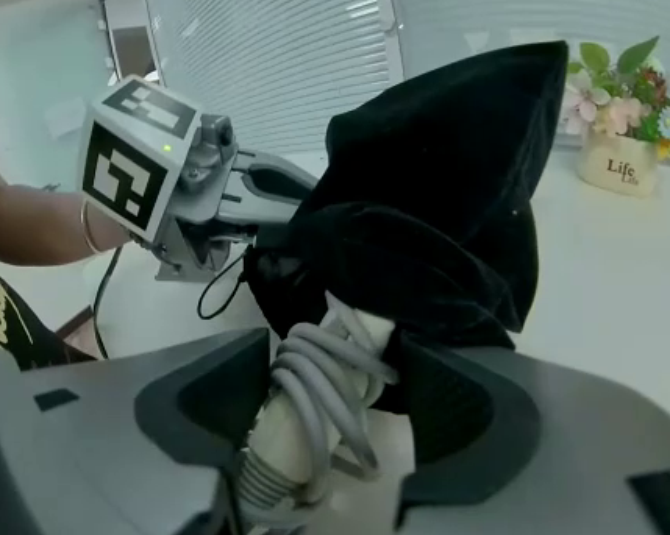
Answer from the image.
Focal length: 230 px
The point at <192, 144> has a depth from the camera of 131 mm.
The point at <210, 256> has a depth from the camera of 171 mm.
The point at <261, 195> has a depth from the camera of 157 mm.
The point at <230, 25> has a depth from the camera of 469 mm.
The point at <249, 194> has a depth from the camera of 153 mm.
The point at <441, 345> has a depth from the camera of 79 mm.
